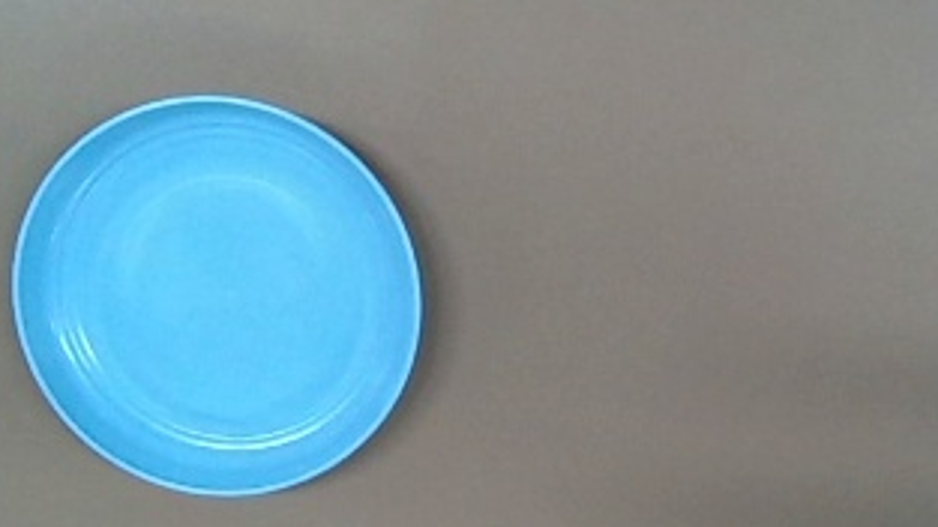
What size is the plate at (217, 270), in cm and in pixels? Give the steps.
Physical size ≈ 19.8 cm
Edge pixels: (13, 296), (421, 296)
Apparent size = 421 - 13 = 408 px
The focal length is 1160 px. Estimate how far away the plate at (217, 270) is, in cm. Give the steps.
Depth = focal length × physical size / apparent size = 1160 × 19.8 / 408 = 56.3 cm
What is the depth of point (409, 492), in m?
0.600
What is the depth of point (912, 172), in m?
0.570
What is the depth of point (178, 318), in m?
0.579
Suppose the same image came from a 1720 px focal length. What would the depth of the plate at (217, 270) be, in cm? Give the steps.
Depth = focal length × physical size / apparent size = 1720 × 19.8 / 408 = 83.5 cm
